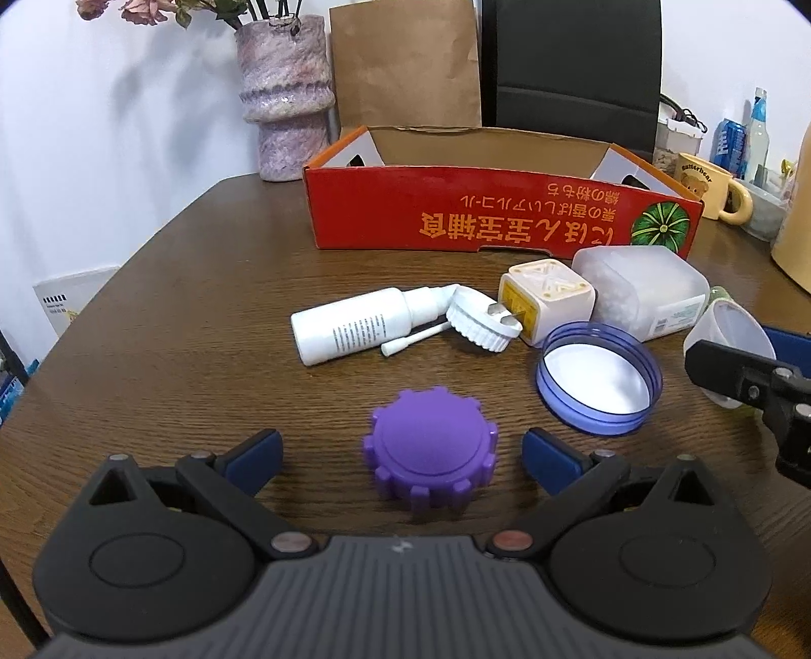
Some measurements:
In pixel coordinates with the origin at the top-left and y increasing downward, which has the smaller y value: the white cap located at (474, 314) or the purple cap located at (429, 449)?
the white cap
Sliding a ruler held flat across the picture from its bottom edge upward, which of the white cap located at (474, 314) or the purple cap located at (429, 449) does the ruler reach first?
the purple cap
